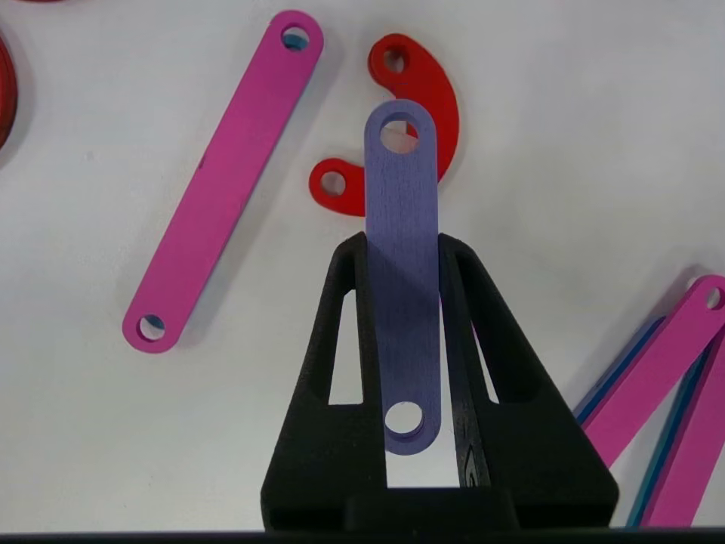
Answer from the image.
The estimated depth of the spot at <98, 480> from the camera is 0.184 m.
The estimated depth of the spot at <16, 335> from the camera is 0.175 m.
The estimated depth of the short purple strip at <402, 250> from the camera is 0.123 m.
The estimated depth of the long pink strip at <224, 182> from the camera is 0.168 m.
The estimated depth of the spot at <346, 188> from the camera is 0.178 m.
The estimated depth of the spot at <232, 443> from the camera is 0.189 m.
The spot at <575, 66> appears at a camera distance of 0.190 m.
Along the camera's viewing axis, the spot at <638, 183> is 0.198 m out.
